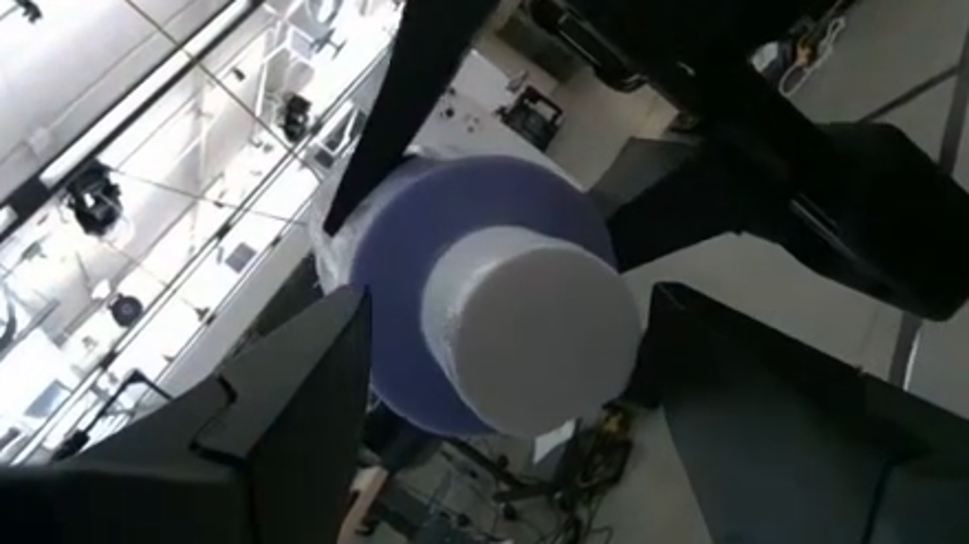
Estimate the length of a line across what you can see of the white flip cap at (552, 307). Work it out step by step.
True size ~ 2.9 cm
Edge pixels: (450, 377), (611, 269)
Size in pixels = sqrt((611 - 450)**2 + (377 - 269)**2) = 194 px
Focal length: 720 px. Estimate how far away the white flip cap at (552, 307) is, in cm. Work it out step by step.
Depth = focal length * true size / size in pixels = 720 * 2.9 / 194 = 10.8 cm
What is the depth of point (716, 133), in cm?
15.2
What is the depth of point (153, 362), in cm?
497.2
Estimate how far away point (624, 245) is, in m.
0.156
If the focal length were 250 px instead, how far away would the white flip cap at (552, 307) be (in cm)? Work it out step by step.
Depth = focal length * true size / size in pixels = 250 * 2.9 / 194 = 3.7 cm
